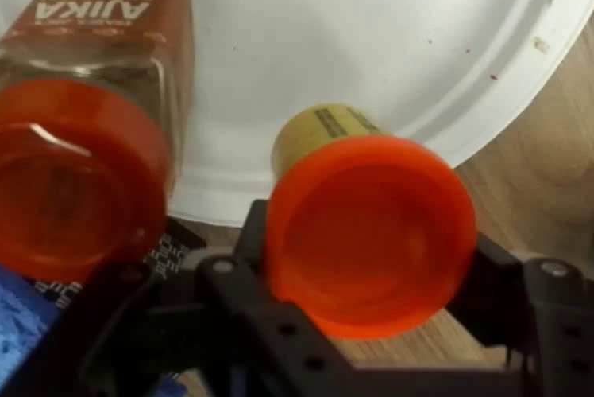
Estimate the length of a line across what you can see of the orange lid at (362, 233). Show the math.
Real span ~ 5.1 cm
Edges: (275, 186), (459, 287)
Span in pixels = sqrt((459 - 275)**2 + (287 - 186)**2) = 210 px
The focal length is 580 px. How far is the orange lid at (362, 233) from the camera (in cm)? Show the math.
Distance = focal length * real span / span in pixels = 580 * 5.1 / 210 = 14.1 cm
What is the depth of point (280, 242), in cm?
13.6
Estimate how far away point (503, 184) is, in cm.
23.4
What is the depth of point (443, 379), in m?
0.093
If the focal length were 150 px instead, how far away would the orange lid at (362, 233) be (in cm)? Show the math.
Distance = focal length * real span / span in pixels = 150 * 5.1 / 210 = 3.6 cm
